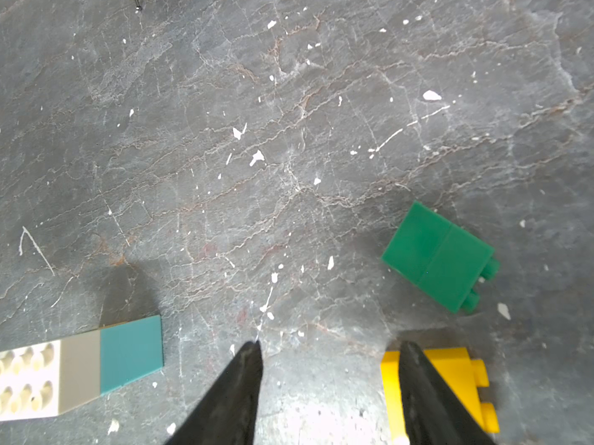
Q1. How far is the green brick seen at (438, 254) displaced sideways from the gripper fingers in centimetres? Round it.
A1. Right: 5 cm

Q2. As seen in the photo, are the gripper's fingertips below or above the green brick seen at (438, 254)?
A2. Below

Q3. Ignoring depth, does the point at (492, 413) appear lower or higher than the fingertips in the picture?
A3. Lower

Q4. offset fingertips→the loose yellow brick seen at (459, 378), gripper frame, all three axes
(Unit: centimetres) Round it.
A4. Right: 5 cm, down: 3 cm, forward: 1 cm

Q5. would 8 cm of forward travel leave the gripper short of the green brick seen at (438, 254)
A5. No

